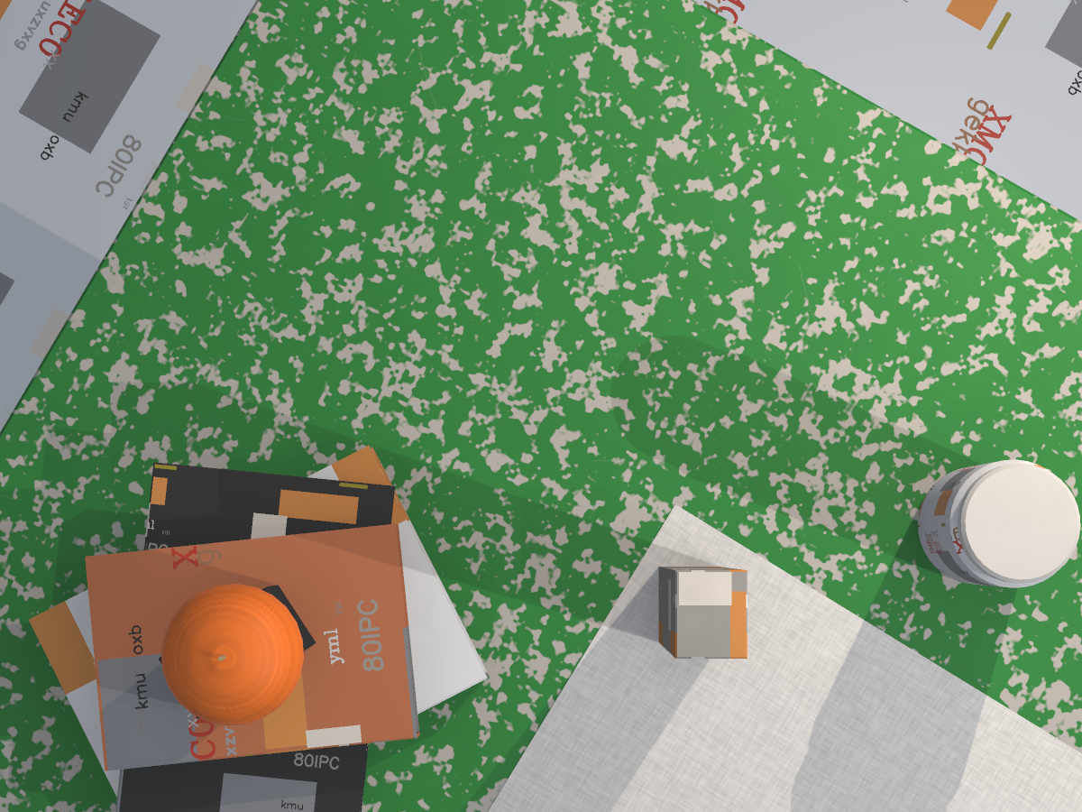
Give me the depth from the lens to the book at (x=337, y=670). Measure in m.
1.28
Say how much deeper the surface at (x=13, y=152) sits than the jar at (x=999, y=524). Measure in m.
0.83
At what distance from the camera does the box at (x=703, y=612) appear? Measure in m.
1.16
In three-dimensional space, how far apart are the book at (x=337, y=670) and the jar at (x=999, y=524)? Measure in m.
0.37
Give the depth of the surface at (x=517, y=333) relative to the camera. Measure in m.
1.36
